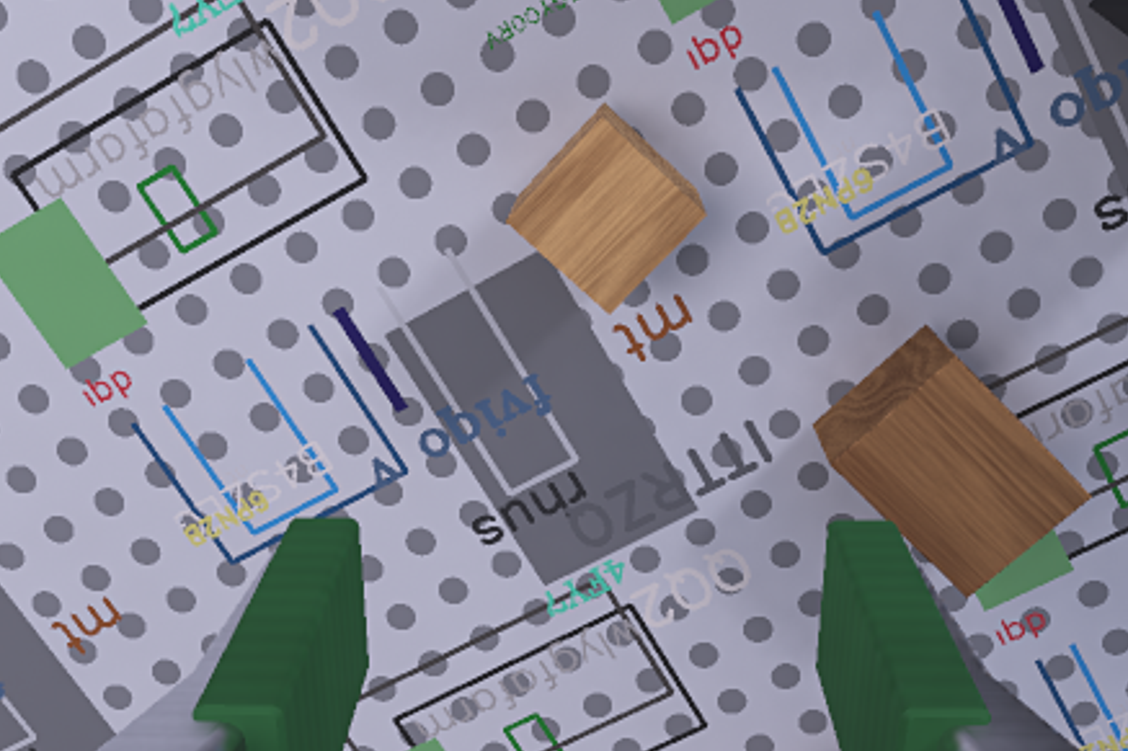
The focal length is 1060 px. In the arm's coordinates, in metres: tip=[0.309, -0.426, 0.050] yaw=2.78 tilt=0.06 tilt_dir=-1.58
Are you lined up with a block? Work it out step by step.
Block: pixel (607, 210)
Spot straight below the gripper: (607, 283)
Offset right in the picture ≈ 0.000 m
Offset up in the picture ≈ 0.022 m
Picture right, in the arm's axes = (cos(yaw), sin(yaw)) = (cos(2.78), sin(2.78)) = (-0.935, 0.354)
Picture up, in the arm's axes = (-sin(yaw), cos(yaw)) = (-0.354, -0.935)
Move = offset right * picture right + offset up * picture up = 0.000 * (-0.935, 0.354) + 0.022 * (-0.354, -0.935) = (-0.008, -0.021) m
New position = tip + move = (0.309, -0.426) + (-0.008, -0.021) = (0.301, -0.447) m
Distance to move = sqrt((-0.008)^2 + (-0.021)^2) = 0.022 m
Lined up (within 0.02 m)? 0.022 >= 0.02, so no
